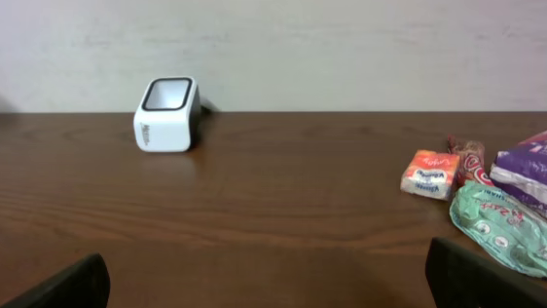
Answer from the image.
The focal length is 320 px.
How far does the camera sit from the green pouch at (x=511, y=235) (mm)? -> 297 mm.
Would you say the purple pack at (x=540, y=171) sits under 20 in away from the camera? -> yes
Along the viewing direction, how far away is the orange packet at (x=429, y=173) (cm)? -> The camera is 38 cm from the orange packet at (x=429, y=173).
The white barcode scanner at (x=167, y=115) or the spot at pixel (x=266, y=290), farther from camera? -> The white barcode scanner at (x=167, y=115) is deeper.
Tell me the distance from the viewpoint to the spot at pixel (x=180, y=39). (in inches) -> Its depth is about 22 in.
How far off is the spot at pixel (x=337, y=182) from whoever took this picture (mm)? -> Estimated at 417 mm.
